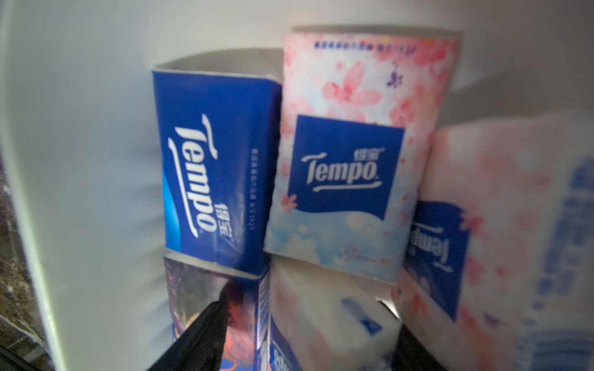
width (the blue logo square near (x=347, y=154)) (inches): 1.3
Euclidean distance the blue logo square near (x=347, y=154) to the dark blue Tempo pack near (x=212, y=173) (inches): 1.8
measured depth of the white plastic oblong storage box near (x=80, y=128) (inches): 2.6
